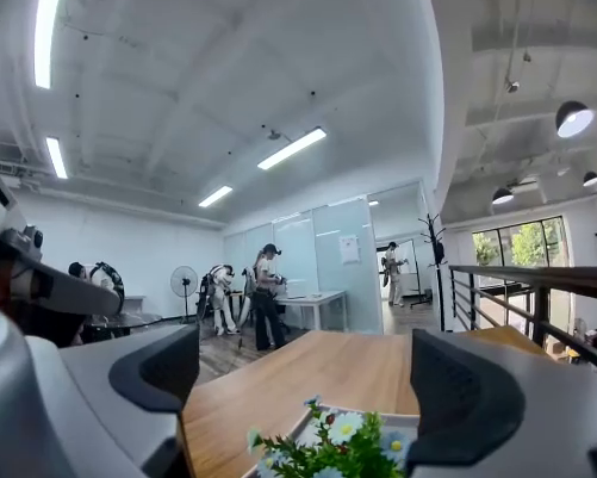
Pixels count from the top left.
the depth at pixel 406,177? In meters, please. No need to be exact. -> Looks like 2.6 meters.
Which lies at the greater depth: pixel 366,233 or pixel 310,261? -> That's pixel 310,261.
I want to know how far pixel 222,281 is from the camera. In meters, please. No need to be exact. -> The depth is 3.3 meters.
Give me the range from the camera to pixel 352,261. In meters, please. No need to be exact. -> 3.0 meters from the camera.
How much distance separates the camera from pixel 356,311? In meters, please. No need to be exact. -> Somewhere near 2.9 meters.
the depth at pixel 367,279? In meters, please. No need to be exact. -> The camera is 2.9 meters from pixel 367,279.
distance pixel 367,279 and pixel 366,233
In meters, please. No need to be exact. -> Looks like 0.8 meters.
